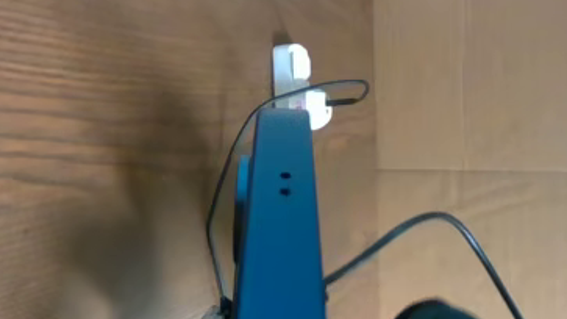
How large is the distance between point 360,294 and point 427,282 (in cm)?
16.3

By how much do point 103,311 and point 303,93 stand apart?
13.24 inches

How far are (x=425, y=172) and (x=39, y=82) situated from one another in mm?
799

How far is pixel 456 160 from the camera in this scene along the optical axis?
0.966 m

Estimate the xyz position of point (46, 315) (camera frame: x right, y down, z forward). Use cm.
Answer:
(-16.2, 10.6, 33.8)

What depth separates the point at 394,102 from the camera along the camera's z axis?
1.011 meters

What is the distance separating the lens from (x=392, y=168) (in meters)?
1.027

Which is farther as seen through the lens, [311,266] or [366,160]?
[366,160]

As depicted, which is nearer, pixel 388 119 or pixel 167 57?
pixel 167 57

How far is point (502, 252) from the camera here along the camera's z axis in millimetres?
946

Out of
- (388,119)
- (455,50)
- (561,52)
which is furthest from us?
(388,119)

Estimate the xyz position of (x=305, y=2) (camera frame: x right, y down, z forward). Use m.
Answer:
(0.031, -0.224, 0.728)

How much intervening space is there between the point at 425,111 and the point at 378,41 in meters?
0.168

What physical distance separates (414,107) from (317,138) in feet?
1.023

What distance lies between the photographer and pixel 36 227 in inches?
13.06

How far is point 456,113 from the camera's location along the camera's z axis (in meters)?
0.957

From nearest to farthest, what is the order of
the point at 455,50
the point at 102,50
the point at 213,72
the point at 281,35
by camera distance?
the point at 102,50
the point at 213,72
the point at 281,35
the point at 455,50

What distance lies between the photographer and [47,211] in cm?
33.9

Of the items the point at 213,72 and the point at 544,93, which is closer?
the point at 213,72

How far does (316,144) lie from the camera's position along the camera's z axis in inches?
29.87

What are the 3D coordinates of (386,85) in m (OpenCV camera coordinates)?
(0.203, -0.147, 1.014)

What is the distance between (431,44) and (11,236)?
835 mm

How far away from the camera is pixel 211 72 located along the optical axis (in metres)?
0.515
